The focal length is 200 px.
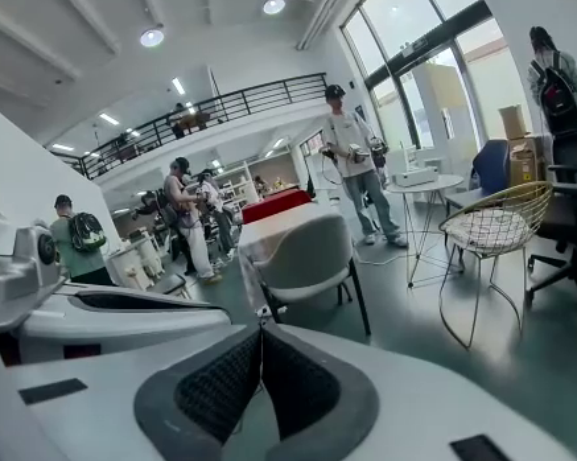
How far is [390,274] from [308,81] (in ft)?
19.354

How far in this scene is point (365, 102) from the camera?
4.475 meters

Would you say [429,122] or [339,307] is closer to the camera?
[339,307]

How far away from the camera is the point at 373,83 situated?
4193 millimetres

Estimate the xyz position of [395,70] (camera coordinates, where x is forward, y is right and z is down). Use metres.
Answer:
(3.452, 2.455, -3.440)

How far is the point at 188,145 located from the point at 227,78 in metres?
2.241

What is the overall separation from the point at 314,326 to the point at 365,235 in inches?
56.54

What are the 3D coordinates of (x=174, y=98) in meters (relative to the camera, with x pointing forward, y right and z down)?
(4.186, -2.953, -3.570)

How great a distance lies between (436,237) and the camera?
1806 mm

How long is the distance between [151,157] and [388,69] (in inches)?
236.40

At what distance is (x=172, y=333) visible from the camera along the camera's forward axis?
0.071 m

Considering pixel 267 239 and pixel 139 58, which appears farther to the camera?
pixel 139 58

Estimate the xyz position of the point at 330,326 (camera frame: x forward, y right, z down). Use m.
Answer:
(1.222, 0.281, 0.619)

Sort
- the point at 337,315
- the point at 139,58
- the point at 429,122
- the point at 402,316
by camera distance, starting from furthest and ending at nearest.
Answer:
the point at 139,58, the point at 429,122, the point at 337,315, the point at 402,316

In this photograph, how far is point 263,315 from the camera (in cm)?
146.4

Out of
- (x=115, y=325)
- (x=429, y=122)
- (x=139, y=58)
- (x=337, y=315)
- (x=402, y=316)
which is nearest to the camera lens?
(x=115, y=325)

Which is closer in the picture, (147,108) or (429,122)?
(429,122)

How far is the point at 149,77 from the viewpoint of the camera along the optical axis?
3604 mm

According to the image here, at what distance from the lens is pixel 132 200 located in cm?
435.7

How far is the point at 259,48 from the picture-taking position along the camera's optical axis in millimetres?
4372

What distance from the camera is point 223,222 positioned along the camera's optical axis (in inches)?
140.19

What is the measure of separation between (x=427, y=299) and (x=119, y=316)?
5.053 ft

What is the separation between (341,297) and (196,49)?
20.802 feet
